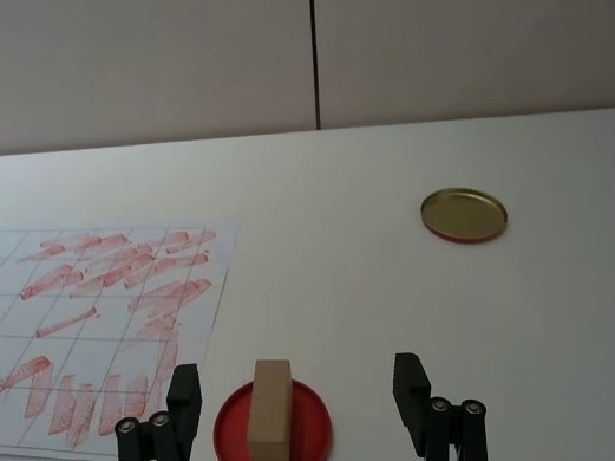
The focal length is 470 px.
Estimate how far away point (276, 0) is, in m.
0.42
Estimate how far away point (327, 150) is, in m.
0.48
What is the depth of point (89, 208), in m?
0.44
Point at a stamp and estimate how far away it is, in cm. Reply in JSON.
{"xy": [270, 413], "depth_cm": 23.6}
